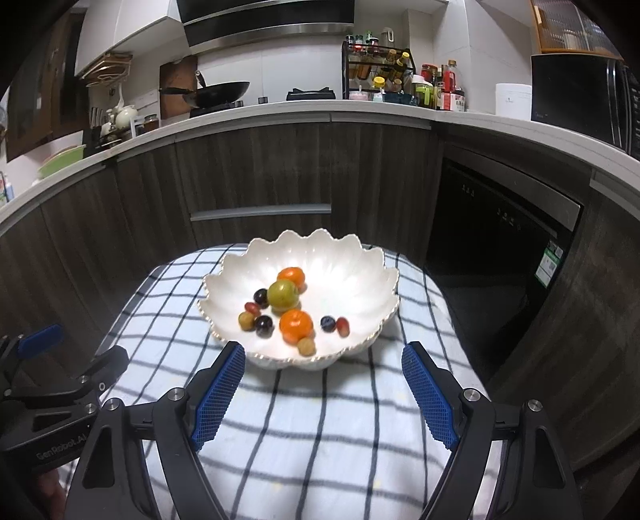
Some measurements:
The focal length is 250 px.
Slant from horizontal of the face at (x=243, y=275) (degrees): 51
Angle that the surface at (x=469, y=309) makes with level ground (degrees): 89
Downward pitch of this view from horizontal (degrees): 33
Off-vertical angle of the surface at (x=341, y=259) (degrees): 41
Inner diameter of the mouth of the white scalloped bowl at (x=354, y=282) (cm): 27.3
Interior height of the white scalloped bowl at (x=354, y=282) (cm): 6.3
